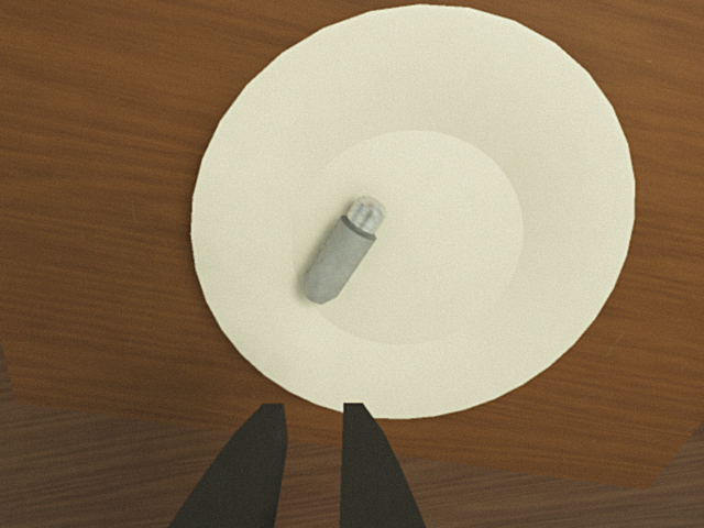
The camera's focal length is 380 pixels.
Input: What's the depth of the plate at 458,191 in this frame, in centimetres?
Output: Roughly 17.3 centimetres
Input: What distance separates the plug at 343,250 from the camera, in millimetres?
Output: Roughly 164 millimetres
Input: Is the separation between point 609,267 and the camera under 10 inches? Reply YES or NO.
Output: YES
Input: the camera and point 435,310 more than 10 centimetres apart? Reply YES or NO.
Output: YES
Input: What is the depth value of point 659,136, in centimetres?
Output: Roughly 16.7 centimetres
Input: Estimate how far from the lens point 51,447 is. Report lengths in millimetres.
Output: Roughly 250 millimetres
